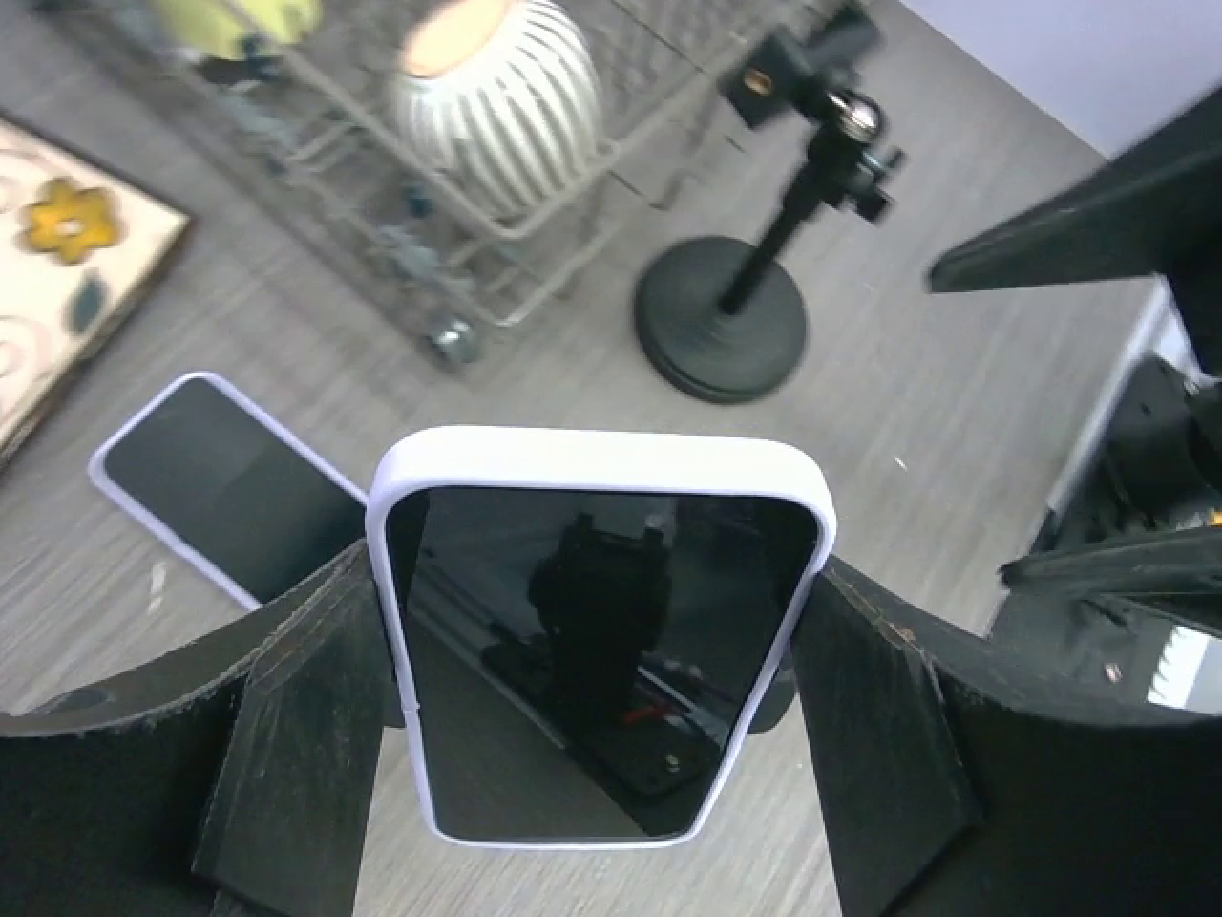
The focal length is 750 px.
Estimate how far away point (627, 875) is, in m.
0.364
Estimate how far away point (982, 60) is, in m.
0.604
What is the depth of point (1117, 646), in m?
0.454
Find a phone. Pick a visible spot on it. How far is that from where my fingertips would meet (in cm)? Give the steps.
Where the fingertips would meet: pixel (595, 554), depth ≈ 14.9 cm
Phone: pixel (201, 467), depth ≈ 37.0 cm
Ahead = object depth - fingertip depth = 37.0 - 14.9 = 22.1 cm
Right of the fingertips ≈ -20.1 cm
Down from the fingertips ≈ -1.6 cm
Straight-line distance = sqrt(ahead^2 + right^2 + down^2) = sqrt(22.1^2 + (-20.1)^2 + (-1.6)^2) = 29.9 cm
